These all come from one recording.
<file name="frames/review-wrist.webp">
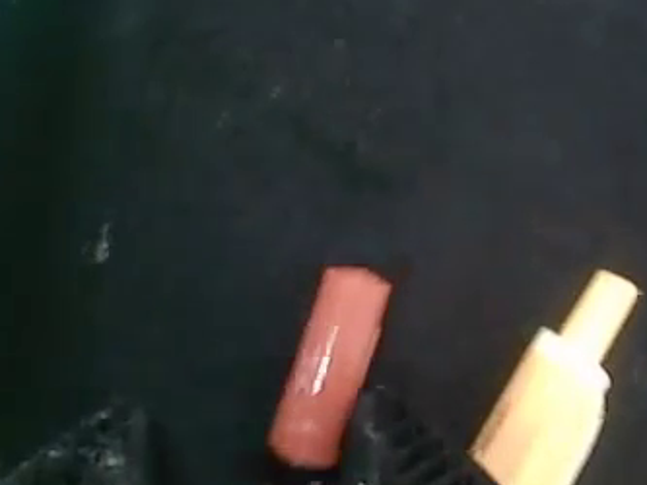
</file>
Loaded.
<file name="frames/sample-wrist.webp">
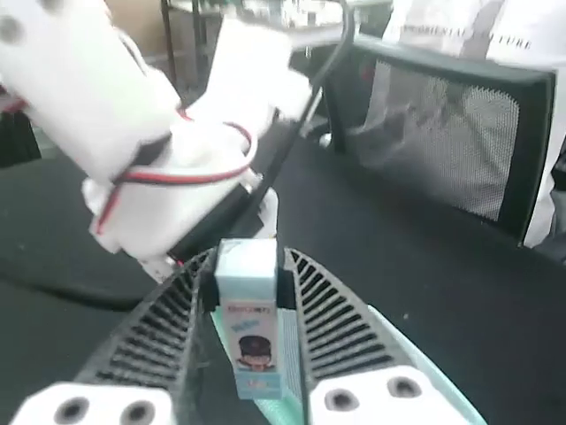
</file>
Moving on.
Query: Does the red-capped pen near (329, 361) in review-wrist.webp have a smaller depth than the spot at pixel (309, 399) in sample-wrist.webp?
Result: No.
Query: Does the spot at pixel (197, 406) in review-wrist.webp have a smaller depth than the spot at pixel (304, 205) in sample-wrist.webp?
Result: Yes.
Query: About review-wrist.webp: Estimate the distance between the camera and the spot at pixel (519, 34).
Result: 121 millimetres.
